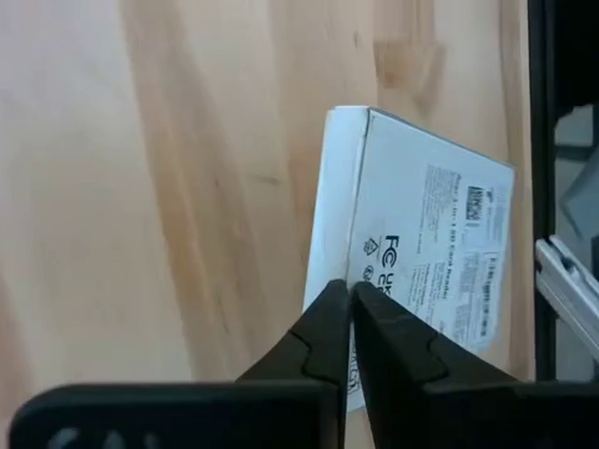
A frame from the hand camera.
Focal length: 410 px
Question: How far is pixel (217, 101) from me, looking through this camera?
Answer: 130 mm

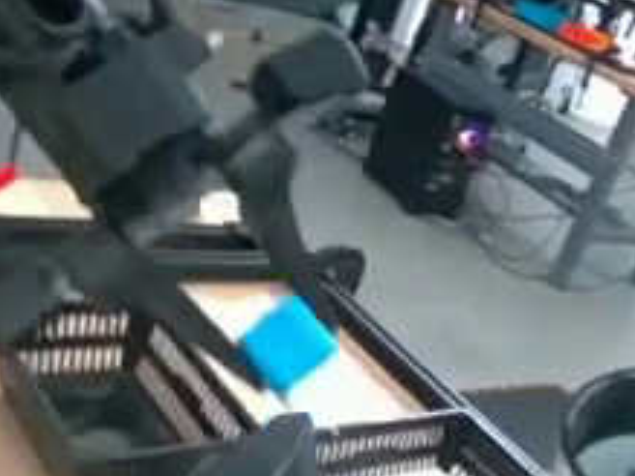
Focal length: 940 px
Question: How far is pixel (427, 161) from me, looking through this camera?
Answer: 3754 mm

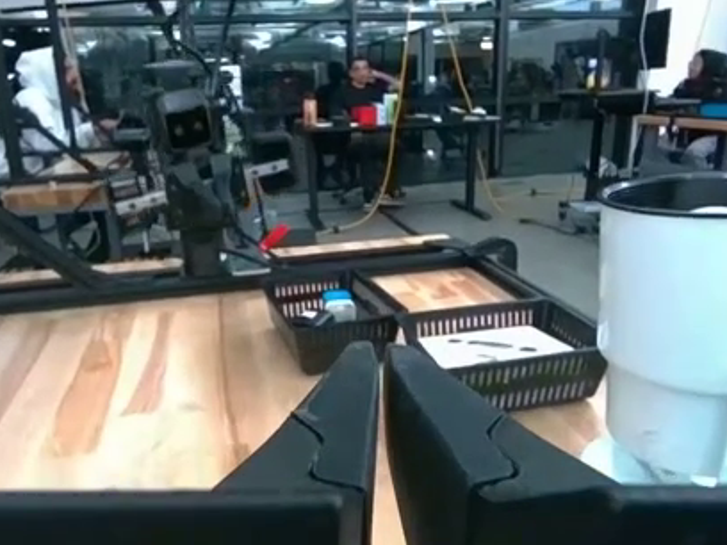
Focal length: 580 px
Question: How far is pixel (211, 252) from me, looking through this camera?
Answer: 744 mm

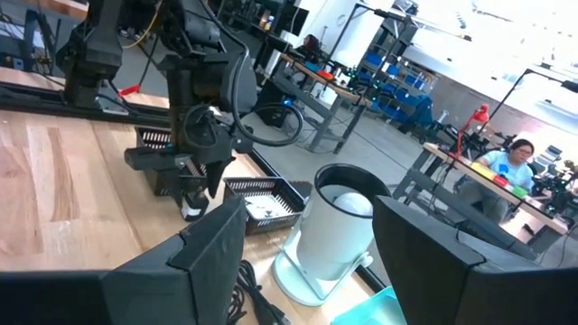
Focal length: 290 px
Question: How far is pixel (534, 227) from me, looking through this camera?
Answer: 2419 mm

